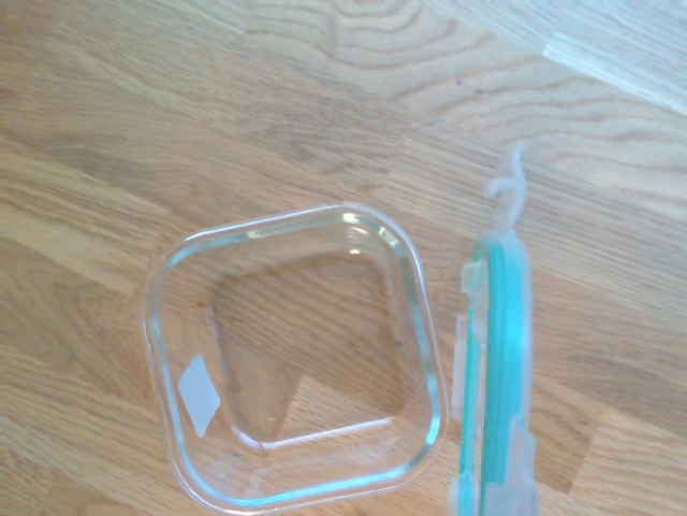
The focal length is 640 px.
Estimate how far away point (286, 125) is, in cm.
34.4
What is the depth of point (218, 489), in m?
0.342
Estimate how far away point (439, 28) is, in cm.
34.1
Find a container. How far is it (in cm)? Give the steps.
Position in the image: (290, 333)
Opposite edges: (156, 387), (433, 332)
Size in the image = √((433 - 156)² + (387 - 332)²) = 282 px
True size ≈ 15.0 cm
Depth = focal length · true size / size in the image = 640 · 15.0 / 282 = 34.0 cm
